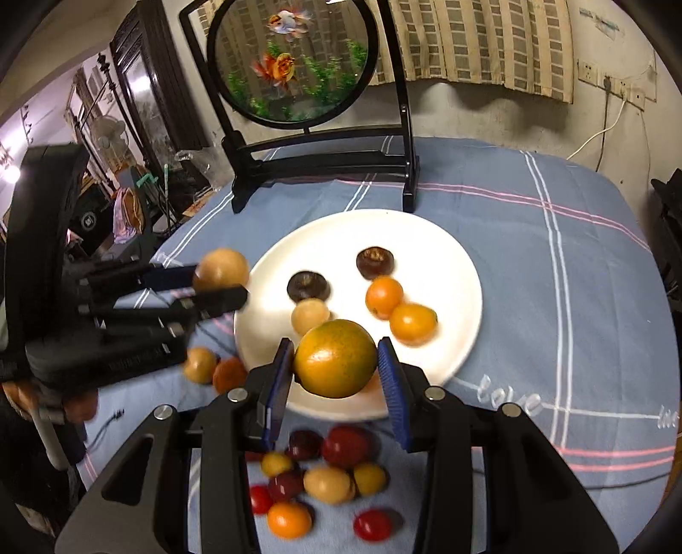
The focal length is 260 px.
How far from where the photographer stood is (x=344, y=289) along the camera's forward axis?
0.294m

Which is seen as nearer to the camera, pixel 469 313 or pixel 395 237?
pixel 469 313

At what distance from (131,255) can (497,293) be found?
83.11 inches

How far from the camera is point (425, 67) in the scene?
0.642 meters

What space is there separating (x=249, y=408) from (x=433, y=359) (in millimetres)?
180

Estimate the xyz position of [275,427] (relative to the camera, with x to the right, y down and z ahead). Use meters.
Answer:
(-0.019, 0.046, 0.070)

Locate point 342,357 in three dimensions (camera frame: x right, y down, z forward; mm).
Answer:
(2, 33, 106)

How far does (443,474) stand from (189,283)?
193 millimetres

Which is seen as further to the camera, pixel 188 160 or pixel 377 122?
pixel 188 160

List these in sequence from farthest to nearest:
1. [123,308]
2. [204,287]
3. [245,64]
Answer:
[245,64] > [204,287] > [123,308]

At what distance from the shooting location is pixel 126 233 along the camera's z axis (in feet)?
5.073

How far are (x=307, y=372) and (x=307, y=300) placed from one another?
5.93 inches

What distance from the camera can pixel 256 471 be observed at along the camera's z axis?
18.6 cm

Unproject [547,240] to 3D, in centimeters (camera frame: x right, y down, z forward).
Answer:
(26.7, -4.9, 25.4)

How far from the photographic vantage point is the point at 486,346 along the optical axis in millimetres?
213

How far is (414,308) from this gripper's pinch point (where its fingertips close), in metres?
0.110

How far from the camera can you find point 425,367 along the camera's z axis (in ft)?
0.683

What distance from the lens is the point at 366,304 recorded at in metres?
0.251

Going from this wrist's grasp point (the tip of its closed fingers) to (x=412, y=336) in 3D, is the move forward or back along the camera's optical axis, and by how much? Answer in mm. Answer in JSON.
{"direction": "forward", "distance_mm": 84}

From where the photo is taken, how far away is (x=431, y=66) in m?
0.643

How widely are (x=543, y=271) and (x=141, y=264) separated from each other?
38.8cm

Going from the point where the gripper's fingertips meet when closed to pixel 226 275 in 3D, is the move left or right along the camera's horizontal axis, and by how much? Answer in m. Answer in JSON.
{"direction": "left", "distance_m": 0.075}

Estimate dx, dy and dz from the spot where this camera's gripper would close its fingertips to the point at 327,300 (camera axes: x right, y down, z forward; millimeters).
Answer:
(-13, -12, 160)

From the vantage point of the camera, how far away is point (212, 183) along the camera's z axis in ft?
3.493

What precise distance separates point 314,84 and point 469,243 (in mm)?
327

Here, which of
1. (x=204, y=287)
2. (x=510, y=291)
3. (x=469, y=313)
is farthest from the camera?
(x=510, y=291)

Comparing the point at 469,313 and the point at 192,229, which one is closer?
the point at 469,313
